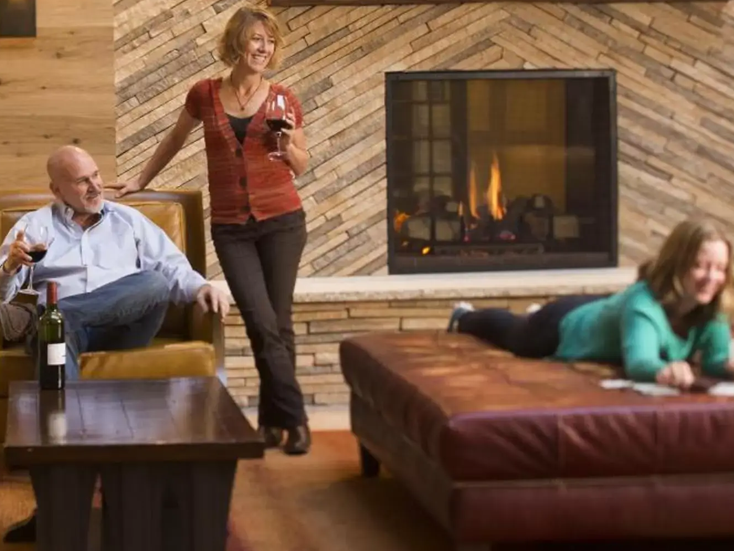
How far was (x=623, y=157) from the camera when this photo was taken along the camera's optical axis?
25.2 feet

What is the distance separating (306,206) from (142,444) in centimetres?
373

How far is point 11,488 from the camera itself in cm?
550

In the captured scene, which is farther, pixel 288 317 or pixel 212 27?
pixel 212 27

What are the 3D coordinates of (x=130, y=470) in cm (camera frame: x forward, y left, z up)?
(390, 48, -40)

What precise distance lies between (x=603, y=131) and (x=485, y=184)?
1.69ft

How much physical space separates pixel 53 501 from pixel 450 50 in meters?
3.98

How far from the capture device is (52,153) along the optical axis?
6.41 m

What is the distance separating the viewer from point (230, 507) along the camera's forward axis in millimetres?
4500

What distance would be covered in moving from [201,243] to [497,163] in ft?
6.17

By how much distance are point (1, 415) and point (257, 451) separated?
1.83m

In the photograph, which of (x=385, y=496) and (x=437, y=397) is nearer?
(x=437, y=397)

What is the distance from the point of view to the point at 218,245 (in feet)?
19.3

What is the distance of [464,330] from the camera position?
5585 millimetres

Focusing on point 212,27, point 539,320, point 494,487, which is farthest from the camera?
point 212,27

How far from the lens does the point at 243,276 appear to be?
5.85 metres

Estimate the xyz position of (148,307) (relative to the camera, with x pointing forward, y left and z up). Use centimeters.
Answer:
(546, 62, -9)

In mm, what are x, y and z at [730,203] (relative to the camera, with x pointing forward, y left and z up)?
(7772, -1450, 288)

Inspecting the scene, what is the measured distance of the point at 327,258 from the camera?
7.53 m

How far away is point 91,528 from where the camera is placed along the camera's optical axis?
14.8 ft

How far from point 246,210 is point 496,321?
921mm

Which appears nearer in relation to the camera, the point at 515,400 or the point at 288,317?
the point at 515,400

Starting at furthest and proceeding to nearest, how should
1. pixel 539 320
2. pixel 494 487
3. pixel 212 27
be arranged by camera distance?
pixel 212 27
pixel 539 320
pixel 494 487
